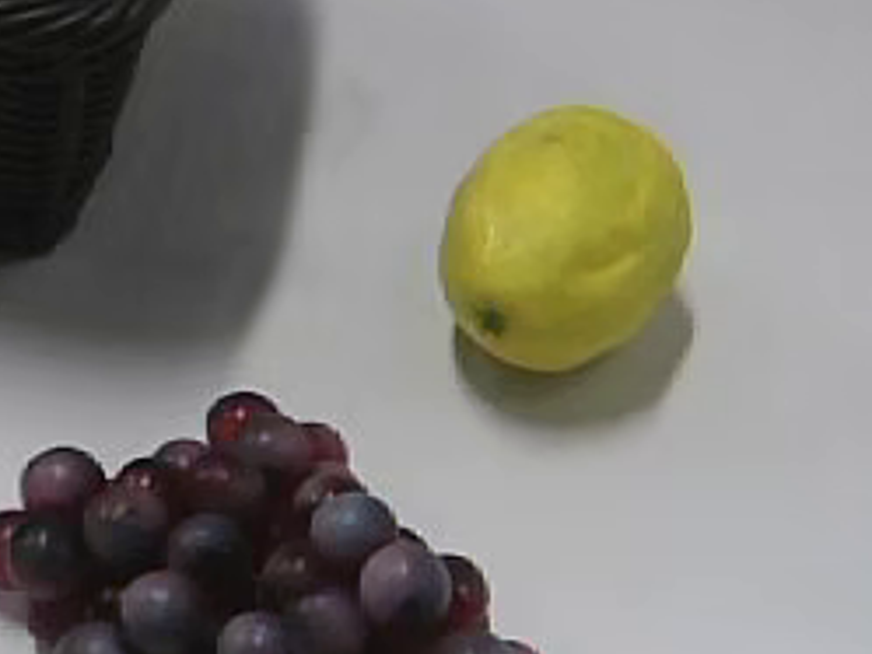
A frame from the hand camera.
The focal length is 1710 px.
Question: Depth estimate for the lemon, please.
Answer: Around 407 millimeters

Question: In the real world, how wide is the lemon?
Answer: Around 57 millimeters

